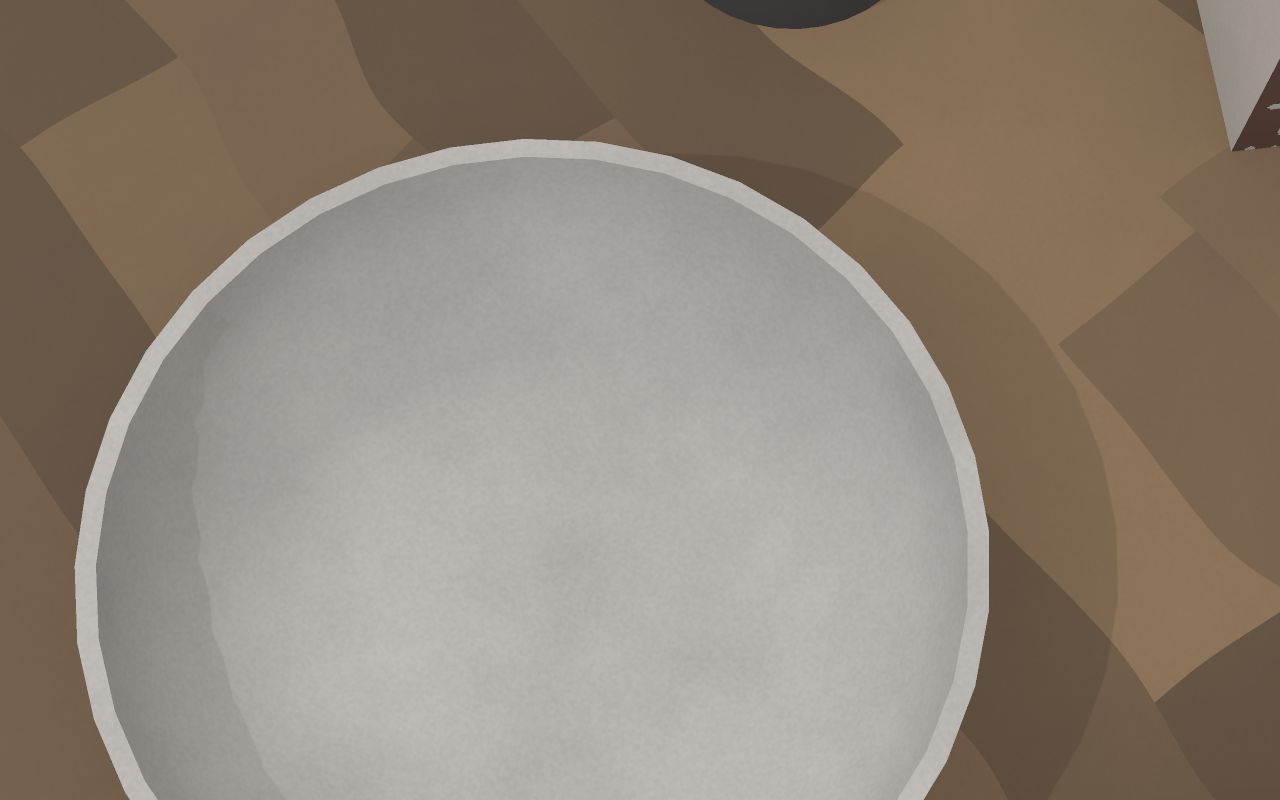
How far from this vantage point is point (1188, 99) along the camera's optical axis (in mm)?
367

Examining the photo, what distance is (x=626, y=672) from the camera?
331mm

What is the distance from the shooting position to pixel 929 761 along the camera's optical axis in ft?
0.972

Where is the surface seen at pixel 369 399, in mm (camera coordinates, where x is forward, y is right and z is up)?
(343, -42, 0)

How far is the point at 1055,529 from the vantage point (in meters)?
0.342

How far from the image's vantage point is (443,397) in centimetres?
34.6

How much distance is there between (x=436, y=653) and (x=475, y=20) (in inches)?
4.41

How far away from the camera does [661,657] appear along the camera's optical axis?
331 mm

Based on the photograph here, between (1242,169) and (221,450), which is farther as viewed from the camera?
(1242,169)

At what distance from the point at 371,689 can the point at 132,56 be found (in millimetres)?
120

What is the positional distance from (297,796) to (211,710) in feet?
0.058

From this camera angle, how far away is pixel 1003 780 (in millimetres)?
328

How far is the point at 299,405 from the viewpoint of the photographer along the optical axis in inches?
13.33

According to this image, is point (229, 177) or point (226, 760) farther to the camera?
point (229, 177)

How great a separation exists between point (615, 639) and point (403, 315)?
6.1 centimetres

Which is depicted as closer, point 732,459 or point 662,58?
point 732,459

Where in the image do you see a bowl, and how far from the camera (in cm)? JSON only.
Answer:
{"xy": [534, 504], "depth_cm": 34.0}

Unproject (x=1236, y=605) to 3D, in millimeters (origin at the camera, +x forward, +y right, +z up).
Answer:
(337, 92, -32)
